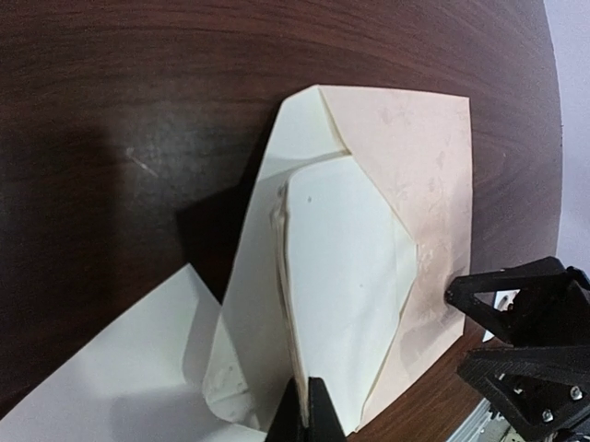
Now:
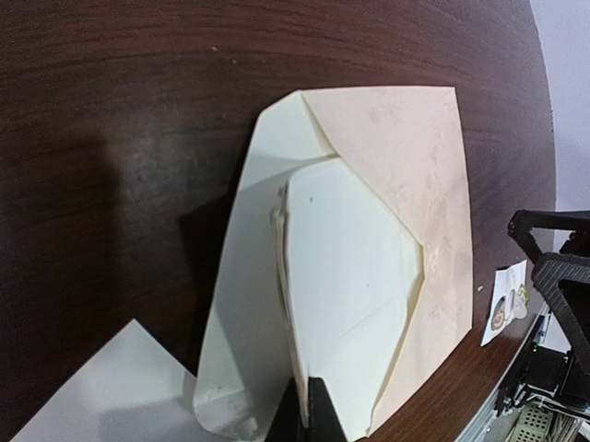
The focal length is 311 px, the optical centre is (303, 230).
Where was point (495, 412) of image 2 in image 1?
[490, 414]
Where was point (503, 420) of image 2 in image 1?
[496, 426]
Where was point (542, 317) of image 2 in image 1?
hidden
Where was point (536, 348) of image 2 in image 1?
hidden
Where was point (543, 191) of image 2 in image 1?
[549, 202]
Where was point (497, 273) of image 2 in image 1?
hidden
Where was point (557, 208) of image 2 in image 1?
[561, 221]
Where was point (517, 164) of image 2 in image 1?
[526, 172]
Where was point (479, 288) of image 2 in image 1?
hidden
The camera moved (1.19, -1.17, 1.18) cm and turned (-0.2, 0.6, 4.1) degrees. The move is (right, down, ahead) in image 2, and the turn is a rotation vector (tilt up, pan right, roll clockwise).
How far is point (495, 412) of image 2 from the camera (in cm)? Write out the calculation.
Match in image 1: (490, 414)
Lens distortion: too large to triangulate
Depth by eye ≈ 32.4 cm
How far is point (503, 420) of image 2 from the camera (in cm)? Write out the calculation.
Match in image 1: (496, 426)
Lens distortion: too large to triangulate
Depth by eye ≈ 39.0 cm
